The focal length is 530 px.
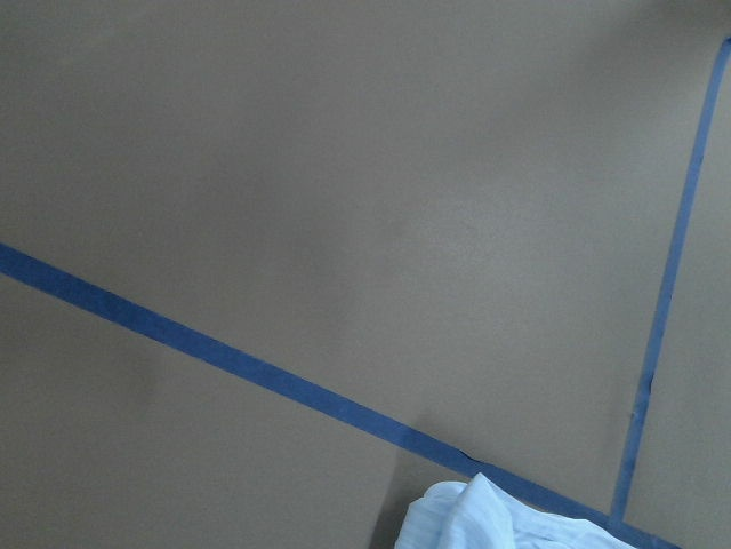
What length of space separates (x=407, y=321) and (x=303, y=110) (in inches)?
4.39

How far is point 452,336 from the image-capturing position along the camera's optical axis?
262 mm

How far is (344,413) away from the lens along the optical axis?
236mm

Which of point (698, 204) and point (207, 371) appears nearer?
point (207, 371)

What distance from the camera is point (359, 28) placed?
0.268 m

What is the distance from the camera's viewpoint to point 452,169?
276 millimetres

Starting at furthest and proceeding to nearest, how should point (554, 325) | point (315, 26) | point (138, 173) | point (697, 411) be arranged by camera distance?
point (697, 411) > point (554, 325) > point (315, 26) > point (138, 173)

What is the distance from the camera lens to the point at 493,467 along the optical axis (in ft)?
0.842

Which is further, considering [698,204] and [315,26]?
[698,204]

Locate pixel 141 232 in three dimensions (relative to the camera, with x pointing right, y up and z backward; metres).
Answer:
(-0.092, 0.018, -0.217)

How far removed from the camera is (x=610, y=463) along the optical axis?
0.284 m

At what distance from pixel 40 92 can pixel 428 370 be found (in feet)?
0.666

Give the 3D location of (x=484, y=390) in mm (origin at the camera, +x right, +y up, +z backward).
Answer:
(59, -56, -263)

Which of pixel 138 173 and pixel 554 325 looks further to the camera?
pixel 554 325

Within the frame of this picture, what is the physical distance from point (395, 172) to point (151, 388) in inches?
5.84

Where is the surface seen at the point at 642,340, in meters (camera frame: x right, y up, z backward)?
(0.159, -0.036, -0.305)

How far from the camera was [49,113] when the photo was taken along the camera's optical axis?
21.0 cm

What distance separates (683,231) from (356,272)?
22.0cm

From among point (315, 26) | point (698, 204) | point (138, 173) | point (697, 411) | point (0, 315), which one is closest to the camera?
point (0, 315)

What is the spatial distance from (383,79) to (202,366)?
164 millimetres

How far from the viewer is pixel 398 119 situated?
0.881 ft

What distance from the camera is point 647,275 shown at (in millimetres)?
314

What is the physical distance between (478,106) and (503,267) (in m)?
0.088
